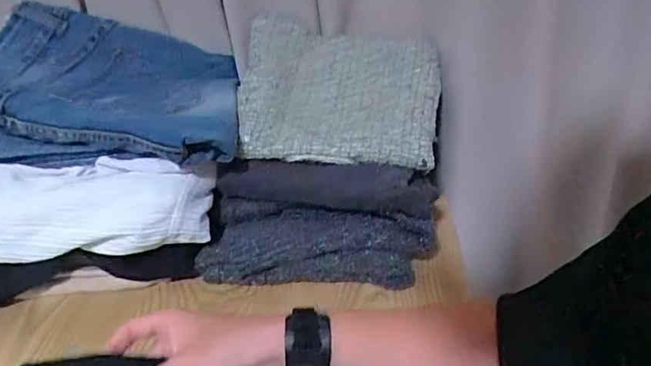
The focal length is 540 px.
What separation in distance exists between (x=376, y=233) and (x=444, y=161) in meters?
0.188

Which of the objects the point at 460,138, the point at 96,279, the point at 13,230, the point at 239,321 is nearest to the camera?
the point at 239,321

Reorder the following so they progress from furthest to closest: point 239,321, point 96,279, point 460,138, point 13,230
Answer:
point 460,138
point 96,279
point 13,230
point 239,321

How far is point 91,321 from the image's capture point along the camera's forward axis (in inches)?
23.28

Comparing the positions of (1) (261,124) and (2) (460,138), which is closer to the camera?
(1) (261,124)

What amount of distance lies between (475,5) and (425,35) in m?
0.069

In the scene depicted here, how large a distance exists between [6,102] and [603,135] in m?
0.648

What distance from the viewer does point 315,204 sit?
1.954ft

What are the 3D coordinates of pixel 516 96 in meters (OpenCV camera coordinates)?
(0.248, -0.112, 0.704)

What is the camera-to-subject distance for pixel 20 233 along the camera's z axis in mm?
533

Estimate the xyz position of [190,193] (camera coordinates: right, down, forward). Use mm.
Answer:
(-144, 11, 581)

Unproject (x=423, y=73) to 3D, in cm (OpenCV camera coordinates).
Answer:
(12.0, -13.4, 66.3)

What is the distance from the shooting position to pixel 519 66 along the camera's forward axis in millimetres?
680

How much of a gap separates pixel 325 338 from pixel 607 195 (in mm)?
418

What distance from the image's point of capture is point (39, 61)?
1.991ft

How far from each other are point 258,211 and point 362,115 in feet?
0.537

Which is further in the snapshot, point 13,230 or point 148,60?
point 148,60

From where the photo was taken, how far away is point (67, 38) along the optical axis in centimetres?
62.6

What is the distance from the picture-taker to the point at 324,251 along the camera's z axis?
583mm

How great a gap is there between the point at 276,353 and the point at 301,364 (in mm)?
22

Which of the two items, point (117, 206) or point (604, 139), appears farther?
point (604, 139)

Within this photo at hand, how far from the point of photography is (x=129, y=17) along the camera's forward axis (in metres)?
1.076

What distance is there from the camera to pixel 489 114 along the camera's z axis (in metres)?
0.701
